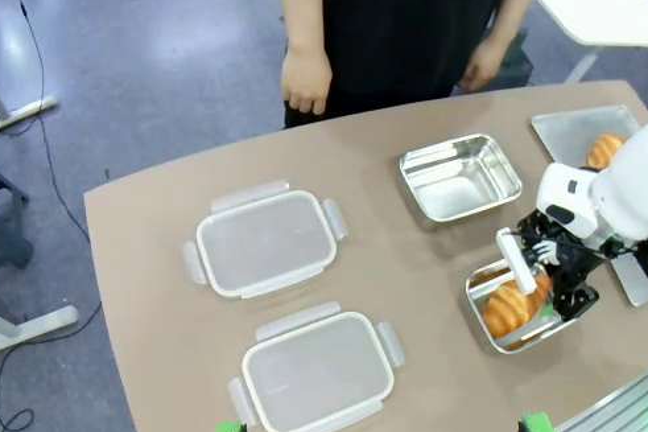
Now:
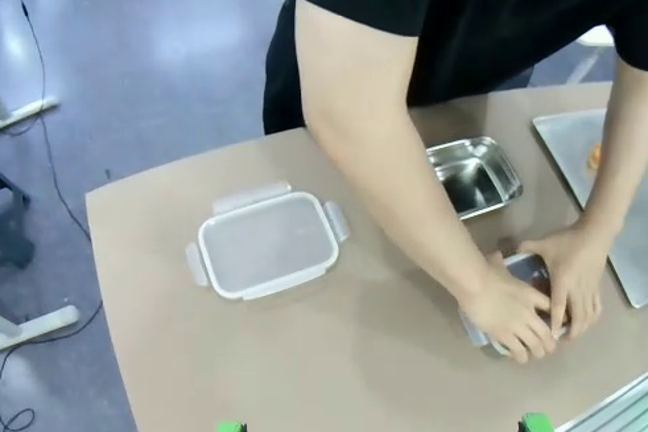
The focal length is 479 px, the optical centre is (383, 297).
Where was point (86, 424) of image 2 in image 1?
[85, 424]
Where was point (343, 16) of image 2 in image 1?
moved
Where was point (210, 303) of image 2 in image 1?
[208, 301]
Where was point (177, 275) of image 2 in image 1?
[175, 274]
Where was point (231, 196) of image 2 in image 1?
[229, 195]
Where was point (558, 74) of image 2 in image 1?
[558, 73]
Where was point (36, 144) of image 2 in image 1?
[35, 144]
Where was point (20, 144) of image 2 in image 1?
[19, 144]
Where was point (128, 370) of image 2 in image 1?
[126, 369]
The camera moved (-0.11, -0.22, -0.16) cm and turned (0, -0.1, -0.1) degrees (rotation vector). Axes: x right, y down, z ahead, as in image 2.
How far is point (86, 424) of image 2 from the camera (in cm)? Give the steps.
Same point in image 1: (85, 424)
Lens distortion: too large to triangulate
Depth ≈ 127.2 cm
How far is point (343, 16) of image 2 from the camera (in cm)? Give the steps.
Same point in image 1: it moved, so can't triangulate
Depth ≈ 38.6 cm
